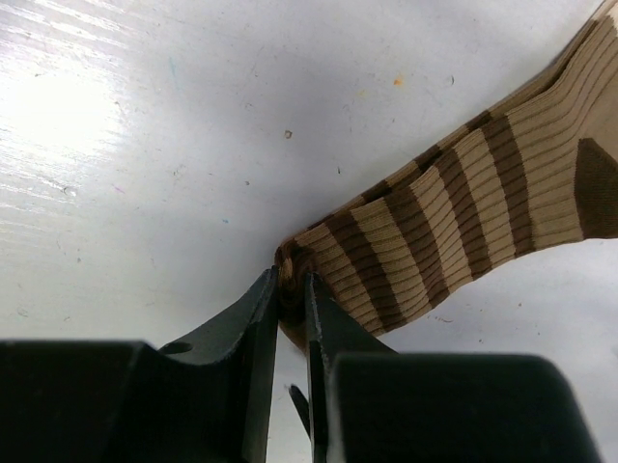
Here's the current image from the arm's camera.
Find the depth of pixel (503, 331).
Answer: approximately 22.9 centimeters
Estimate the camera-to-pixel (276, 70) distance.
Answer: approximately 12.1 centimeters
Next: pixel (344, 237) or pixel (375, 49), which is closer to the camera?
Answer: pixel (375, 49)
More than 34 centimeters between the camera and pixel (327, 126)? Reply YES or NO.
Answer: NO
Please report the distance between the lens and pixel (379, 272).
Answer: approximately 16.8 centimeters
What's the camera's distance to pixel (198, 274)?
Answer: approximately 15.1 centimeters
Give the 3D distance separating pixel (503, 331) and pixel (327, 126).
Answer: approximately 17.6 centimeters
